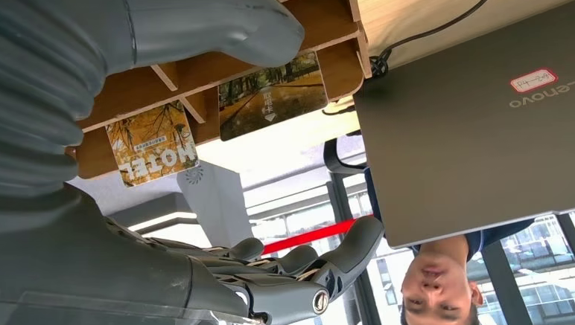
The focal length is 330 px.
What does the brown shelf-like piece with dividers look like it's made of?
It looks like it's made of wood.
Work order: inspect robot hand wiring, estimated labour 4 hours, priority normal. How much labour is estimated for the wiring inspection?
4 hours
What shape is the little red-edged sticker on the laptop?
It is a rounded rectangle, longer than it is tall.
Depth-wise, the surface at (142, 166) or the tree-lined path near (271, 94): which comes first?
the tree-lined path near (271, 94)
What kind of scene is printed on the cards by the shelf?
They show trees in yellow and brown autumn colours.
